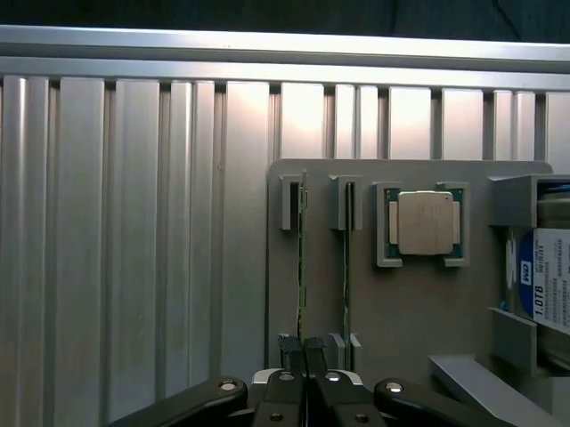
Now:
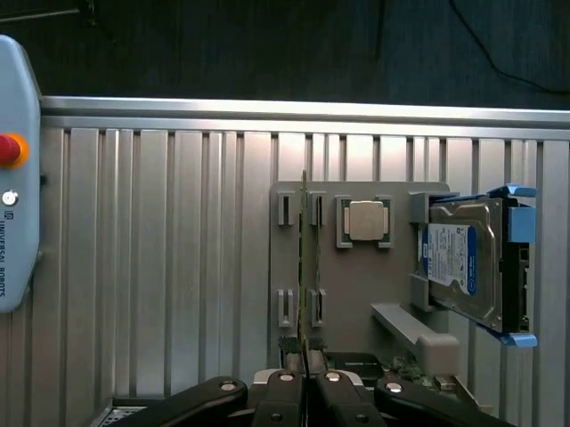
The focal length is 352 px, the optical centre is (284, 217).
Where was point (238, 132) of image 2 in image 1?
[217, 82]
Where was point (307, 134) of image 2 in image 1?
[327, 86]
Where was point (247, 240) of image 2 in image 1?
[230, 254]
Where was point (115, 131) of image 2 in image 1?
[19, 79]
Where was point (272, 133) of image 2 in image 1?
[272, 84]
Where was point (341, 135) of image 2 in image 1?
[381, 87]
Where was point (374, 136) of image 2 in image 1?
[433, 89]
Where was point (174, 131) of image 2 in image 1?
[114, 79]
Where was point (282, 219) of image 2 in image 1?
[289, 219]
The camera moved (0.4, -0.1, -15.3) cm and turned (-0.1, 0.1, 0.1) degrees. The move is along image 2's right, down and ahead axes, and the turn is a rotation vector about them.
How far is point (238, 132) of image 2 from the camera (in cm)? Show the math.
Same point in image 1: (217, 82)
Lens distortion: small
Corrected for the turn = (217, 82) rotated by (0.1, -0.1, -0.1) degrees = (216, 81)
Shift in y = 81 − 132 = -51 px
Pixels from centre = 81 − 217 = -136 px
Depth = (focal length × move down − pixels from centre × move ahead) / shift = (352 × (-0.1) − (-136) × (-15.3)) / (-51) = (-35.2 − 2080.8) / (-51) = -2116 / (-51) = 41.5 cm
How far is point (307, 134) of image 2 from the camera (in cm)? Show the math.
Same point in image 1: (327, 86)
Lens distortion: small
Corrected for the turn = (327, 86) rotated by (0.1, -0.1, -0.1) degrees = (326, 85)
Shift in y = 85 − 134 = -49 px
Pixels from centre = 85 − 217 = -132 px
Depth = (focal length × move down − pixels from centre × move ahead) / shift = (352 × (-0.1) − (-132) × (-15.3)) / (-49) = (-35.2 − 2019.6) / (-49) = -2054.8 / (-49) = 41.9 cm
